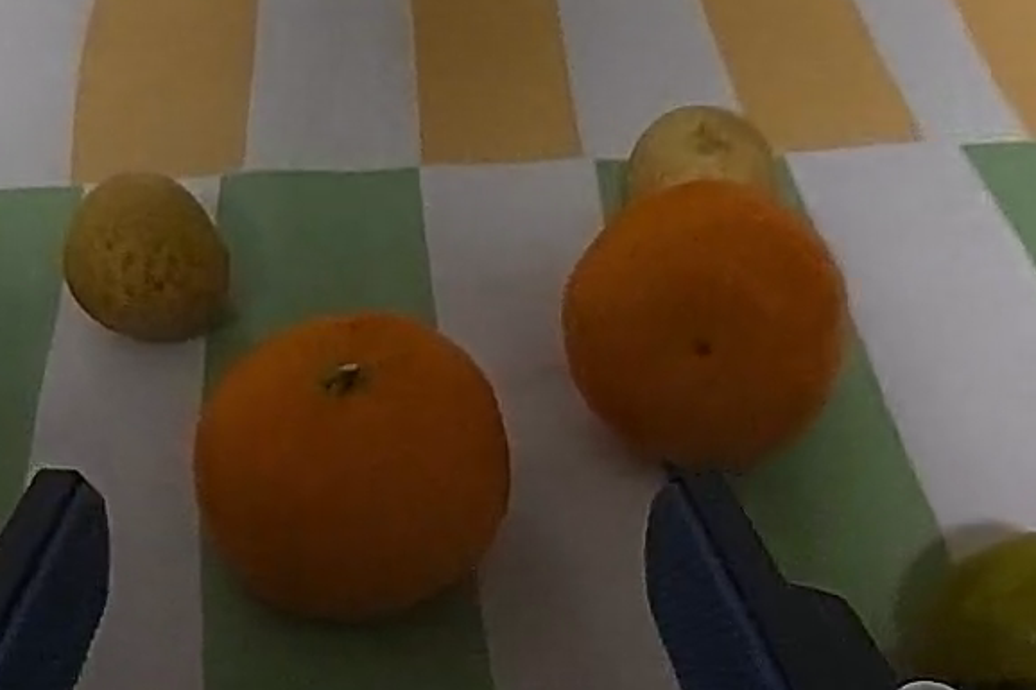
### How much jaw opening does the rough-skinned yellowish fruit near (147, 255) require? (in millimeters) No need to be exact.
Roughly 27 mm.

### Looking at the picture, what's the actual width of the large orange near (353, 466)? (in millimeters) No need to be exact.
I'd put it at 40 mm.

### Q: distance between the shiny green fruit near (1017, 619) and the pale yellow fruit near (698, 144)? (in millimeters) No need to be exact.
Around 87 mm.

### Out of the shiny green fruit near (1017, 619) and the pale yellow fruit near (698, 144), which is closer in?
I'd say the shiny green fruit.

